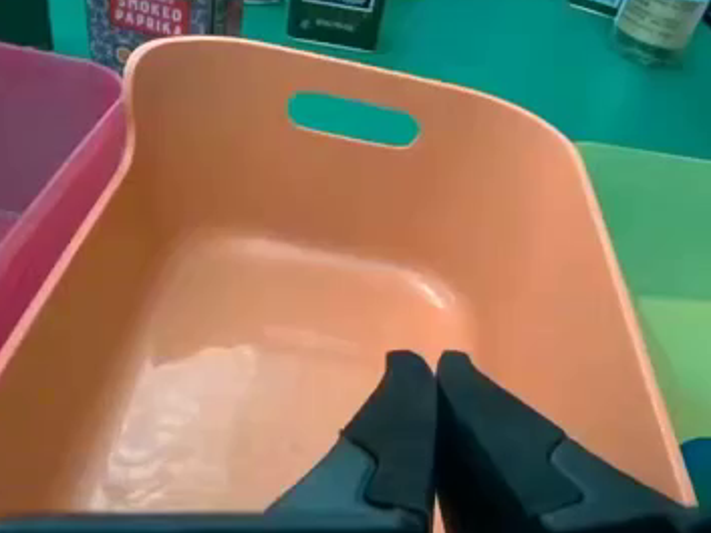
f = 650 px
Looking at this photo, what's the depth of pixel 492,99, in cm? 22.1 cm
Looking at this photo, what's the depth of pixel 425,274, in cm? 25.9 cm
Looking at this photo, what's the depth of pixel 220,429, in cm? 19.4 cm
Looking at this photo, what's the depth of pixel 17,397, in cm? 13.9 cm
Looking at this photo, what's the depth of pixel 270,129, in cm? 23.2 cm
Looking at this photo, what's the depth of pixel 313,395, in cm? 21.1 cm
